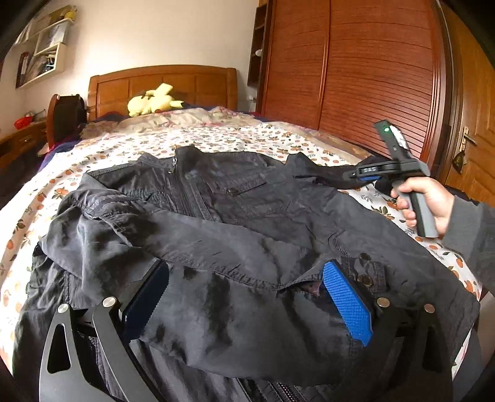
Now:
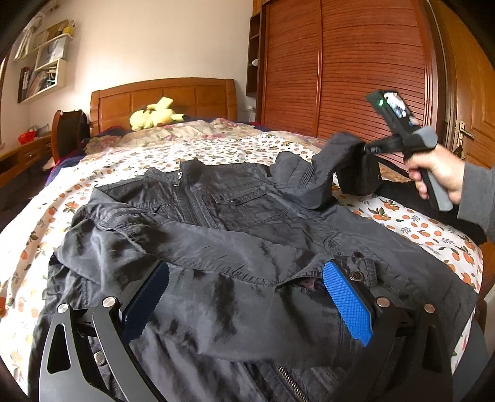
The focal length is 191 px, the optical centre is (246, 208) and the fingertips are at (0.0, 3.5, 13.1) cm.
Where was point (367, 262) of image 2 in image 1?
[375, 265]
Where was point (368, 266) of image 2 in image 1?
[377, 270]
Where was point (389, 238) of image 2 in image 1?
[395, 239]
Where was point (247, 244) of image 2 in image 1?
[246, 240]
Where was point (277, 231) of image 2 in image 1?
[278, 226]
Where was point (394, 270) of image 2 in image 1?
[402, 275]
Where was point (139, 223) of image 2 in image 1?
[127, 212]
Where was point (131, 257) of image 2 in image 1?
[115, 250]
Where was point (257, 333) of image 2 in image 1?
[255, 345]
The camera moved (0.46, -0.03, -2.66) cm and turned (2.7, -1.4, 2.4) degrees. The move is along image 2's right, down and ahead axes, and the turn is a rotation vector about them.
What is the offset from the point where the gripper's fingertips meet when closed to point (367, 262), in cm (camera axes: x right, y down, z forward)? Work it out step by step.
Same point in image 1: (375, 265)
Lens distortion: too large to triangulate
Estimated depth ≈ 18.1 cm
Right of the camera ≈ 13.9 cm
Down from the camera ≈ 6.3 cm
From the fingertips = (right, down, depth) - fingertips = (13.9, 6.3, 18.1) - (0.0, 3.5, 13.1) = (13.9, 2.8, 5.0) cm
Between the fingers? no
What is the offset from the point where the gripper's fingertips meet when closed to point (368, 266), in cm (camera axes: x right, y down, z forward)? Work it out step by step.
Same point in image 1: (377, 270)
Lens distortion: too large to triangulate
Estimated depth ≈ 17.5 cm
Right of the camera ≈ 13.8 cm
Down from the camera ≈ 6.6 cm
From the fingertips = (right, down, depth) - fingertips = (13.8, 6.6, 17.5) - (0.0, 3.5, 13.1) = (13.8, 3.1, 4.4) cm
Between the fingers? no
